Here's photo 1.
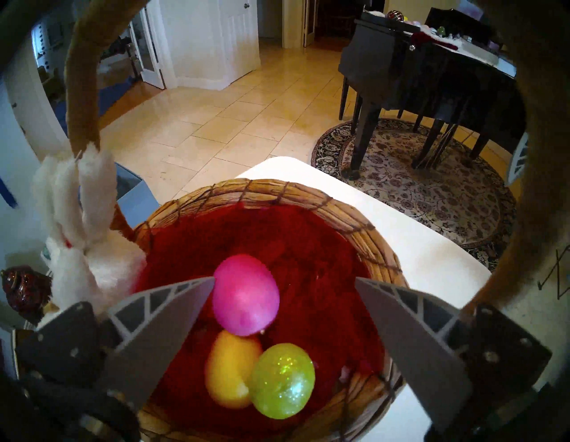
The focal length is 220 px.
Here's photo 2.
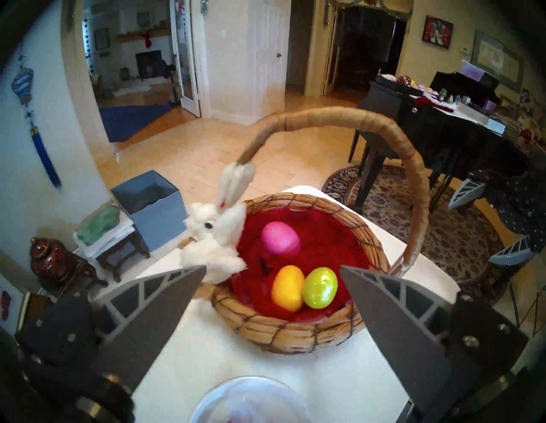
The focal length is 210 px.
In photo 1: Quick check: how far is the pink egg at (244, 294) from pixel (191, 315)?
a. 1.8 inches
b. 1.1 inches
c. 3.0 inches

a

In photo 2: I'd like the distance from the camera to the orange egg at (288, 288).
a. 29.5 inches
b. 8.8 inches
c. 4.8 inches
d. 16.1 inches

b

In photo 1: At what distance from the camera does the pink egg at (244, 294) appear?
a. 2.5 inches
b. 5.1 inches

b

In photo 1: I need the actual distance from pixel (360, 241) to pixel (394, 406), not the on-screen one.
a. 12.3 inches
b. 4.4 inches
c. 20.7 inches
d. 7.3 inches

d

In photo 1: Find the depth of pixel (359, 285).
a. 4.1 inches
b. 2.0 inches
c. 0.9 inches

a

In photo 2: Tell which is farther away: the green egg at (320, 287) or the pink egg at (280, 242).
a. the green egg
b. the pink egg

b

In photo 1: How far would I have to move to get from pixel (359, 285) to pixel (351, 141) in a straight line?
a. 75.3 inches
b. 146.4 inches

a

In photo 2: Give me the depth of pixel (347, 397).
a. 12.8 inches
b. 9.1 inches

b

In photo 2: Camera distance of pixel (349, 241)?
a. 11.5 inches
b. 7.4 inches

a

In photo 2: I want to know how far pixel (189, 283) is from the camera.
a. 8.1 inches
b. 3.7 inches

b

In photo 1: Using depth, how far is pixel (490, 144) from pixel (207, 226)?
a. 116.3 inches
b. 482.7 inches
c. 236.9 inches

a

